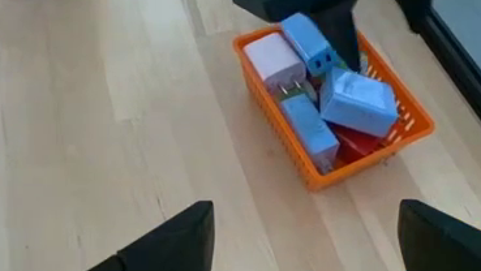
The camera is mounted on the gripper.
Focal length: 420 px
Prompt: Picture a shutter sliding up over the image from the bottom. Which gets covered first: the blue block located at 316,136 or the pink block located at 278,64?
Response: the blue block

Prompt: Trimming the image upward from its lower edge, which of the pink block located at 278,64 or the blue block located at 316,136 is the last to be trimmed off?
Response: the pink block

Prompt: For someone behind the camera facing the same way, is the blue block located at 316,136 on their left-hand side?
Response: no

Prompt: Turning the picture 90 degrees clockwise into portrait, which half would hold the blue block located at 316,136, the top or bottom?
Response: bottom

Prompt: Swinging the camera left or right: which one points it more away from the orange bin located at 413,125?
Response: left

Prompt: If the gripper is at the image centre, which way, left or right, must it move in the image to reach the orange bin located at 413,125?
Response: right

